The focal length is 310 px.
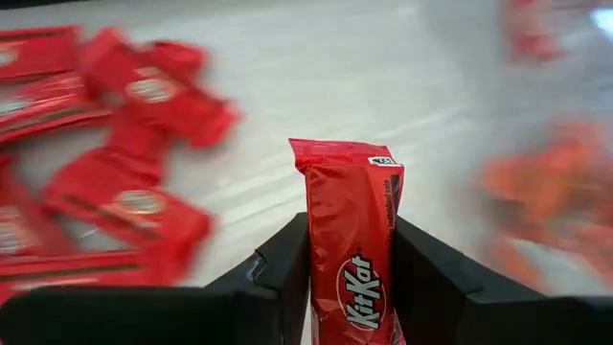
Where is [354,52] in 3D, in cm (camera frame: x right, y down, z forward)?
(3.6, -9.6, 24.2)

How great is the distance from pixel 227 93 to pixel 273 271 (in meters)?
0.168

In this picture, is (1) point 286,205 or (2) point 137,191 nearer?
(2) point 137,191

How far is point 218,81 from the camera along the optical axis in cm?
20.9

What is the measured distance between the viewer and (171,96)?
0.179 metres

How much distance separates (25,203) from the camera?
15.6 centimetres

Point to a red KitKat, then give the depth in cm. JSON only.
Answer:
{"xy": [353, 243], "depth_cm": 8.3}

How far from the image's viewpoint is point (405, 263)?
0.081 metres

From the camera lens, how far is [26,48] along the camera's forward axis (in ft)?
0.587

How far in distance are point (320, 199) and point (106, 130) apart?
15.8cm

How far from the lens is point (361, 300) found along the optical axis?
8.3cm

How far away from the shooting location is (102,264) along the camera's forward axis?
0.147 meters

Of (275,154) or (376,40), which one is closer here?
(275,154)

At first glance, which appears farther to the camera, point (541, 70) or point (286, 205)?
point (541, 70)

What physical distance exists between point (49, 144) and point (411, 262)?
0.201 metres

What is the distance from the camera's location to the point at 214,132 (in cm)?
18.1

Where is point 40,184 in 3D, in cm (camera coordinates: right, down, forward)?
(-14.6, 0.5, 16.6)
